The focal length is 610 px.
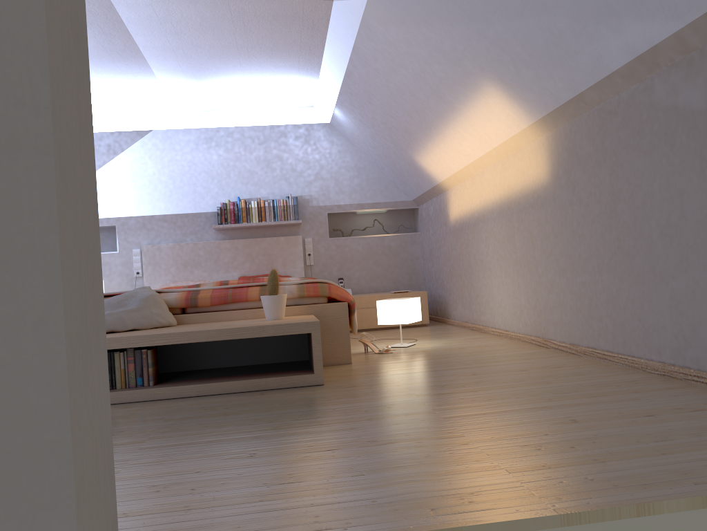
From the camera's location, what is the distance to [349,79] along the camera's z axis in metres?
5.14

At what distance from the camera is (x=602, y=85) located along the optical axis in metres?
2.80

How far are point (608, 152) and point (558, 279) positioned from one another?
865 millimetres

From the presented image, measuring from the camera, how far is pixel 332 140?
21.9ft

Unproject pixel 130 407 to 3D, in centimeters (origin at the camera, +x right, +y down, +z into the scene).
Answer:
(-98, 62, 269)

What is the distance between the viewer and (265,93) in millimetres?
6055

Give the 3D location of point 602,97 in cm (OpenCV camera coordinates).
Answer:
(117, -78, 287)

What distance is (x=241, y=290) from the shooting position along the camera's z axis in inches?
143

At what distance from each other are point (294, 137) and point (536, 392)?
4817mm

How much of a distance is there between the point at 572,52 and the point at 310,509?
7.64 feet

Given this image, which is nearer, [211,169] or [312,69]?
[312,69]

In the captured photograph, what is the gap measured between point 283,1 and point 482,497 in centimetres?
366

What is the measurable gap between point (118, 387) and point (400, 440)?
162 centimetres

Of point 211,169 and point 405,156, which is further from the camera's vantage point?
point 211,169

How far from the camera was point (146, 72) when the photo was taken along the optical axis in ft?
17.2

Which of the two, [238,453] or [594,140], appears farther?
[594,140]

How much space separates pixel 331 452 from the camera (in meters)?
1.77

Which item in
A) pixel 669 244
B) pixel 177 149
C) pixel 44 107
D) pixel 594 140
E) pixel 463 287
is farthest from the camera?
pixel 177 149

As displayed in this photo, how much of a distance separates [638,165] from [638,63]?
42 cm

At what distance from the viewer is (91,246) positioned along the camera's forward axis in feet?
3.55

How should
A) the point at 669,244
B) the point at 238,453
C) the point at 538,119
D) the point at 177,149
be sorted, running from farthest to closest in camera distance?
the point at 177,149
the point at 538,119
the point at 669,244
the point at 238,453

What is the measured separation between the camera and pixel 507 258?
4230 mm

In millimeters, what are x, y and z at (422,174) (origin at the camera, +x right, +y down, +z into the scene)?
(651, -852, 5745)
